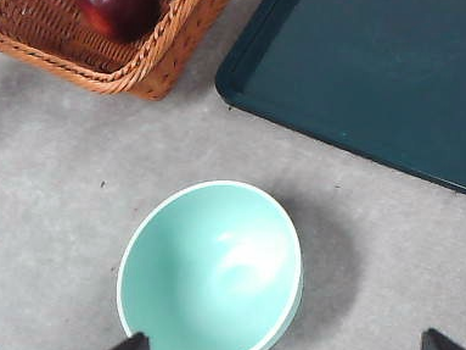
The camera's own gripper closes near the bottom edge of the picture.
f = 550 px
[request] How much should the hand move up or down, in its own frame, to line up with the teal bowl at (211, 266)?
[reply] 10.4 cm down
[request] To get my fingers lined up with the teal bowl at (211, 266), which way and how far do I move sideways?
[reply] 5.3 cm left
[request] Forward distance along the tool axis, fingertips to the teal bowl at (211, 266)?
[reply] Around 25.0 cm
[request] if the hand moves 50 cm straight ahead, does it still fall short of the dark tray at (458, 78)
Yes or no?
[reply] No
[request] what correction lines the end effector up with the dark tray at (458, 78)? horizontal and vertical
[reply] 12.2 cm right, then 2.2 cm up
